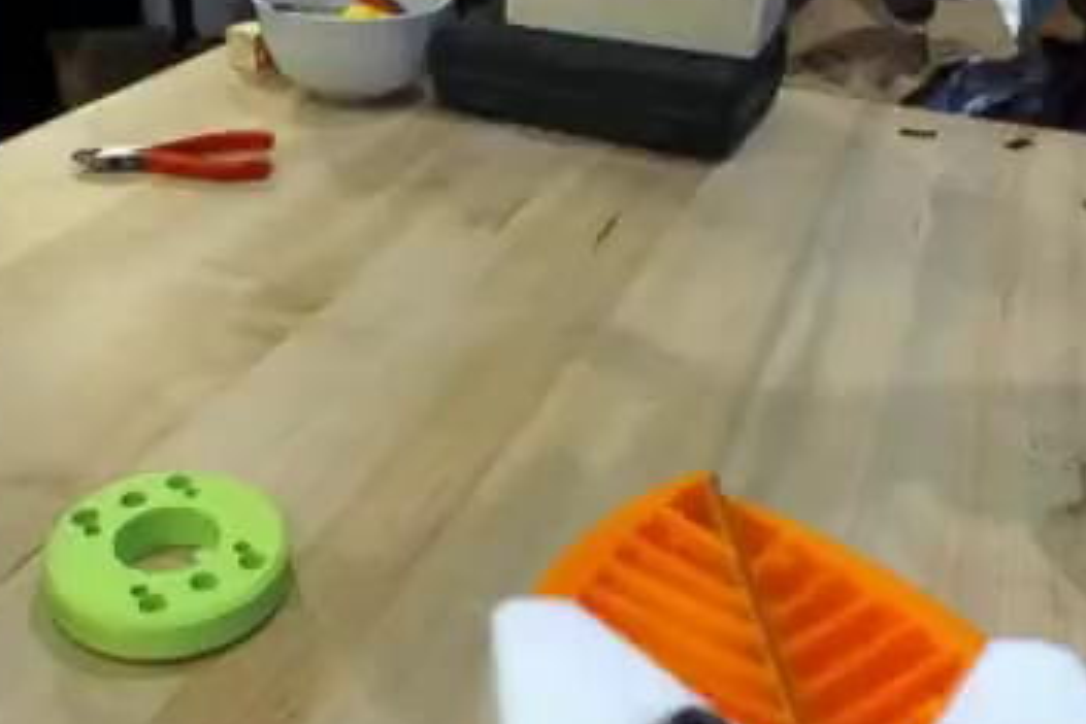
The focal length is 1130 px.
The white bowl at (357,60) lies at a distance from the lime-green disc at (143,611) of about 56 cm.
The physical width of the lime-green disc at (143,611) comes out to 9 cm.
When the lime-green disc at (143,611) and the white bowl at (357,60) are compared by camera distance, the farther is the white bowl.
